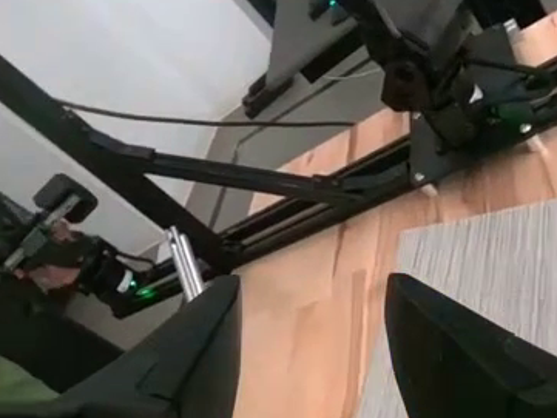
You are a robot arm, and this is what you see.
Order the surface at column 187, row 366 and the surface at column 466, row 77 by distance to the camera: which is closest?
The closer one is the surface at column 187, row 366.
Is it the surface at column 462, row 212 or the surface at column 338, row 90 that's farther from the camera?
The surface at column 338, row 90, by depth.
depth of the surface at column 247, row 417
Estimated at 49.0 cm.
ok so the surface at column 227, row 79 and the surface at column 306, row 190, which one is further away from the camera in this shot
The surface at column 227, row 79, by depth.
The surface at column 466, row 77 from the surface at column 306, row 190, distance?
About 20.2 cm.
